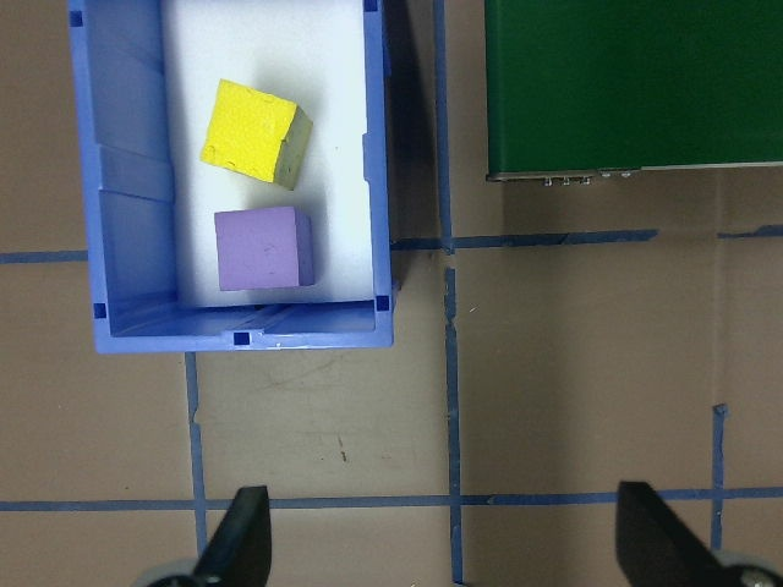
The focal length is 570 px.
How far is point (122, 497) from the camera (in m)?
0.54
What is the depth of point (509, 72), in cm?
42.1
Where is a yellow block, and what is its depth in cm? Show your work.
Position in the image: (253, 133)
Edge pixels: (211, 119), (305, 149)
Span in the image = sqrt((305 - 211)^2 + (149 - 119)^2) = 99 px
Actual span ≈ 7.7 cm
Depth = focal length * actual span / span in the image = 570 * 7.7 / 99 = 44.3 cm
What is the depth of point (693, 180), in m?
0.49
